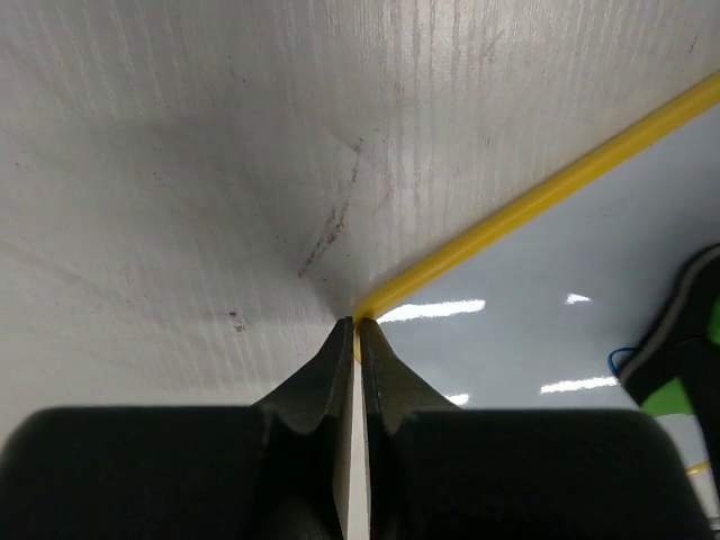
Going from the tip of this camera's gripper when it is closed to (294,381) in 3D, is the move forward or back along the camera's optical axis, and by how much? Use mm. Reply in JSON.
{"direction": "back", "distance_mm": 59}

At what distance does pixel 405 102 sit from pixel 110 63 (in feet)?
0.234

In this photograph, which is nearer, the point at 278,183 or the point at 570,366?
the point at 278,183

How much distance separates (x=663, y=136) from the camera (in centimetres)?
12.7

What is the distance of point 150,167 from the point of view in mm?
117

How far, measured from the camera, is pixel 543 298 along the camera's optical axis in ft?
0.515

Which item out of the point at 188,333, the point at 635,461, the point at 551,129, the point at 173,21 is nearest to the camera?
the point at 635,461

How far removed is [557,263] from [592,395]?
0.278 feet

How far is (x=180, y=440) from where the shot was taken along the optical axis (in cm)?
3.1

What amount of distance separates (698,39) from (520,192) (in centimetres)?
5.7

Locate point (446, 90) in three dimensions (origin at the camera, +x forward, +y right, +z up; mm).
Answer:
(113, 21, 48)

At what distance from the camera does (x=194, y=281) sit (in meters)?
0.138

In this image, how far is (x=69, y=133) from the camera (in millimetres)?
110

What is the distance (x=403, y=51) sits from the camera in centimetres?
10.7

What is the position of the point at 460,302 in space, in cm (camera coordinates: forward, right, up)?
(15.4, 3.4, -0.9)

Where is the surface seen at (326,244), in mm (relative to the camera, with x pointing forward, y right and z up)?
(136, -11, 10)

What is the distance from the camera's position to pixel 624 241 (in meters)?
0.146

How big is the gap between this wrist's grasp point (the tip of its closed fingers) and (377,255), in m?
0.026

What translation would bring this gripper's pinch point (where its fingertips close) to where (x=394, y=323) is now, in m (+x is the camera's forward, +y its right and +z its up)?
(0.007, 0.013, 0.001)

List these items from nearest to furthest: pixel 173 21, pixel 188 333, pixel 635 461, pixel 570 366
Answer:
1. pixel 635 461
2. pixel 173 21
3. pixel 188 333
4. pixel 570 366

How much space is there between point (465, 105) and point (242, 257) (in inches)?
3.04

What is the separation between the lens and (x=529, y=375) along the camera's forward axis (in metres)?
0.183

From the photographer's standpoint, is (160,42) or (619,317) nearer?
(160,42)

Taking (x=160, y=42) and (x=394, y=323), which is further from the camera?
(x=394, y=323)

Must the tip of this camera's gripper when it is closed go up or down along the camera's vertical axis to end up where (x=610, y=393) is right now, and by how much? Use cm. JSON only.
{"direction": "down", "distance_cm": 3.5}

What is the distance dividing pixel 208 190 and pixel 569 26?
0.102m

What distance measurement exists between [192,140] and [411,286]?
0.259 feet
